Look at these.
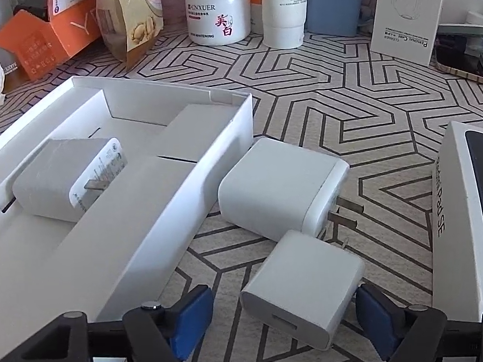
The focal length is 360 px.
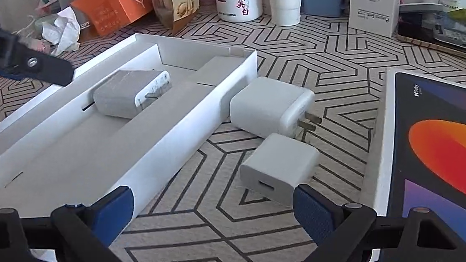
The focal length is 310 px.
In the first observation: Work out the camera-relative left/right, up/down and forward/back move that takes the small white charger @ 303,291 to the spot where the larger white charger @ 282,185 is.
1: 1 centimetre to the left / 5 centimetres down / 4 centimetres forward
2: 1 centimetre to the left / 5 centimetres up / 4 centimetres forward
2
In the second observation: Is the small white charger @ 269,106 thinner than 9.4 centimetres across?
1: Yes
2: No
1
